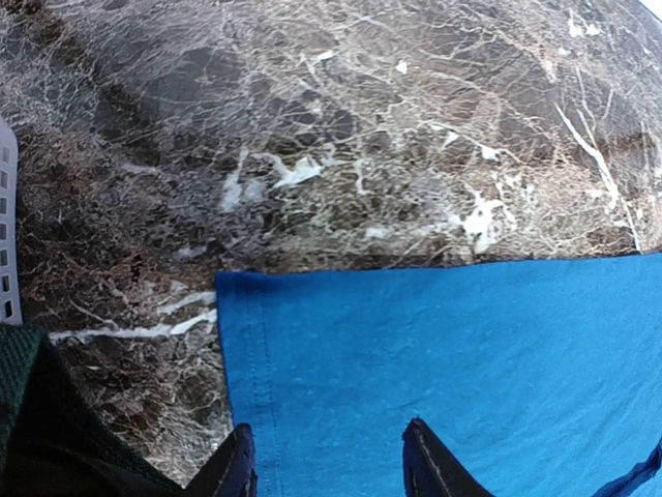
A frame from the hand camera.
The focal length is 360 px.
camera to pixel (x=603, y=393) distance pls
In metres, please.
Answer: Maybe 0.19 metres.
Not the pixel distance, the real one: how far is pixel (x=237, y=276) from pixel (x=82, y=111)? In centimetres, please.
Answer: My estimate is 10 centimetres.
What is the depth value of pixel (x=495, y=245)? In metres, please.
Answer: Its depth is about 0.16 metres.
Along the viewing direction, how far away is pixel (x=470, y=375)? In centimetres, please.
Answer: It's roughly 16 centimetres from the lens.
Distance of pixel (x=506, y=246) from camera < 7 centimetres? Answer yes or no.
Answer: no
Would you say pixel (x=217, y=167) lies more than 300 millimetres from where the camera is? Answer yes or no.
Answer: no
